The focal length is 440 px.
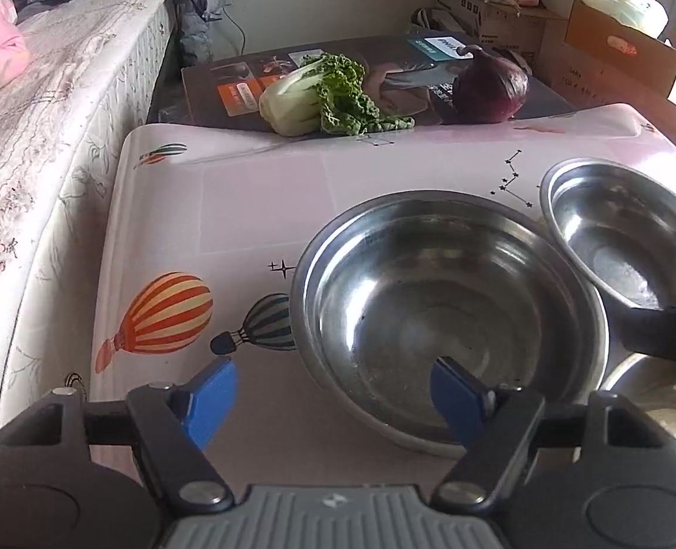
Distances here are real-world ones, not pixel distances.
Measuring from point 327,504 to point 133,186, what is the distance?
15.04 inches

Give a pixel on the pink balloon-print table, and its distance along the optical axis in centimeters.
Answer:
(241, 214), 32.7 centimeters

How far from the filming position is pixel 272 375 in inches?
9.46

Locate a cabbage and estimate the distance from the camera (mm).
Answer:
[323, 96], 432 mm

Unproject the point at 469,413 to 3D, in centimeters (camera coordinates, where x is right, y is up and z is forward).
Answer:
(3.4, -3.6, 10.7)

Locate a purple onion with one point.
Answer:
(489, 87)

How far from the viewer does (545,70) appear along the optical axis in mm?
1334

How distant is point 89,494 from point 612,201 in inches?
14.31

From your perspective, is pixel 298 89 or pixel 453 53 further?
pixel 453 53

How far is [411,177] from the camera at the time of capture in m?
0.354

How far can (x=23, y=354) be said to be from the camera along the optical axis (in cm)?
28.2

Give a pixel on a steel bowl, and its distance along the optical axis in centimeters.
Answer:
(447, 308), 25.2 centimeters

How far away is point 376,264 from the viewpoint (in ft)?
0.829

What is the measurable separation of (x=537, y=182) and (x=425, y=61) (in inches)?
15.51

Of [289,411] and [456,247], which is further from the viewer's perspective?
[456,247]

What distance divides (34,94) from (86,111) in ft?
0.233

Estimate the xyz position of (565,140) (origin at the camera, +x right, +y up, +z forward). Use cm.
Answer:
(23.8, 13.9, 40.1)

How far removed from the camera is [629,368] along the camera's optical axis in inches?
7.76

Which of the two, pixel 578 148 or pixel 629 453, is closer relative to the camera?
pixel 629 453

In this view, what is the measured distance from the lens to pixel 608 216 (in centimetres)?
29.9

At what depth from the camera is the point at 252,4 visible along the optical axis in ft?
4.686
